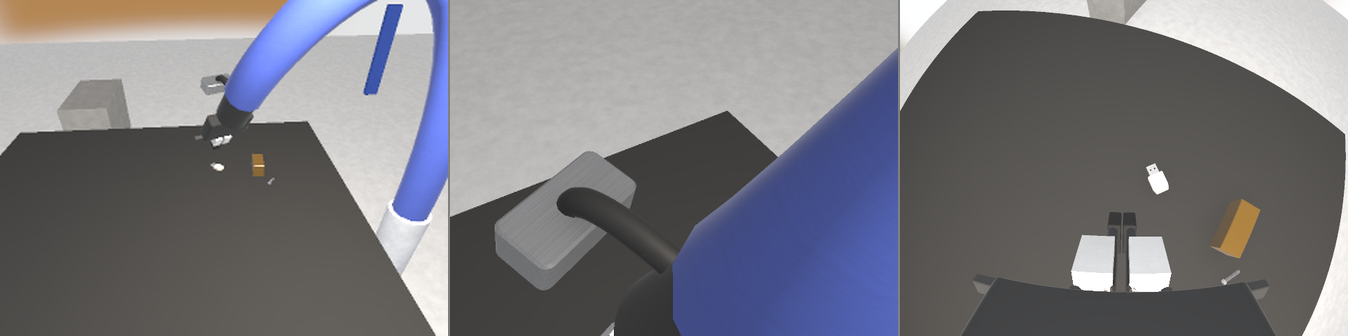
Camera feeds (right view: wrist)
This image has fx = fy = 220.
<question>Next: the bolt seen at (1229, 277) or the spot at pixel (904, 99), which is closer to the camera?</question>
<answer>the bolt seen at (1229, 277)</answer>
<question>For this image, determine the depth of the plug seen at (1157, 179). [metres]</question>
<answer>0.251 m</answer>
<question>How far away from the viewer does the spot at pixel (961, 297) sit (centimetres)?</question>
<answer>22.0 cm</answer>
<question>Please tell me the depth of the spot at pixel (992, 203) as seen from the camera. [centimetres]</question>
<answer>25.8 cm</answer>
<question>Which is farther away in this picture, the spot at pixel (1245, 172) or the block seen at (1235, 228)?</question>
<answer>the spot at pixel (1245, 172)</answer>
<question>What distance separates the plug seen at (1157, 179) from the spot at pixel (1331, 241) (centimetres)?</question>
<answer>30.9 cm</answer>
